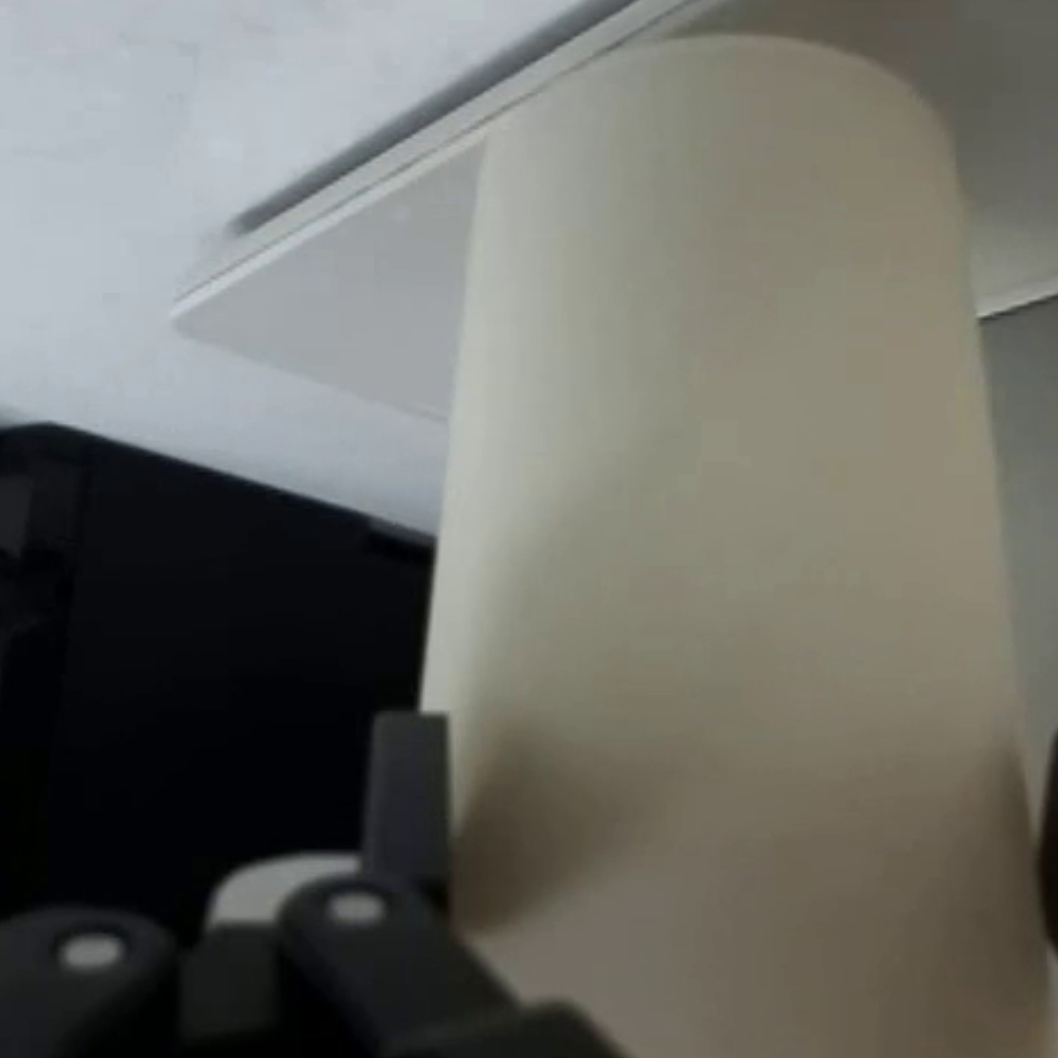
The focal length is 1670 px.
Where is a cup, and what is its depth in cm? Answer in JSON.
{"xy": [743, 552], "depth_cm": 16.6}
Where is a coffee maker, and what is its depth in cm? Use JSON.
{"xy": [185, 666], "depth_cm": 47.1}
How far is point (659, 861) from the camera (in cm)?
15.5
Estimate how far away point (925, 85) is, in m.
0.219
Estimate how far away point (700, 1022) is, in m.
0.149
